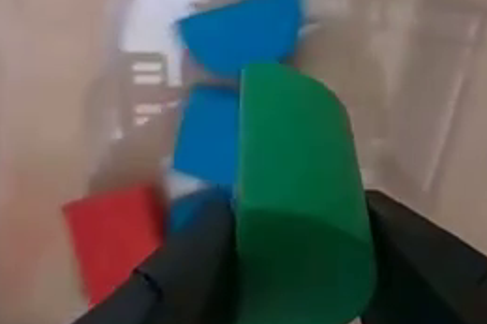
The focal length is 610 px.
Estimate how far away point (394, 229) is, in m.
0.087
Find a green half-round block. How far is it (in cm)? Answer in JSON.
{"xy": [304, 238], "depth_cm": 8.2}
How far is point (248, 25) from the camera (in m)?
0.189
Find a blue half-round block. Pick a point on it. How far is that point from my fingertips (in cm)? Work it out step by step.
Where the fingertips would meet: pixel (280, 229), depth: about 11.0 cm
Blue half-round block: pixel (238, 34), depth: about 19.0 cm
Ahead = object depth - fingertip depth = 19.0 - 11.0 = 8.0 cm
Right of the fingertips: about -0.6 cm
Down from the fingertips: about -4.7 cm
Straight-line distance = sqrt(ahead^2 + right^2 + down^2) = sqrt(8.0^2 + (-0.6)^2 + (-4.7)^2) = 9.3 cm
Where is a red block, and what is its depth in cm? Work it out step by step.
Pixel: (117, 218)
Edges: (77, 254), (163, 229)
Size in pixels = sqrt((163 - 77)^2 + (254 - 229)^2) = 90 px
Actual size: about 2.9 cm
Distance = focal length * actual size / size in pixels = 610 * 2.9 / 90 = 19.7 cm
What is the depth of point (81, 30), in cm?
21.2
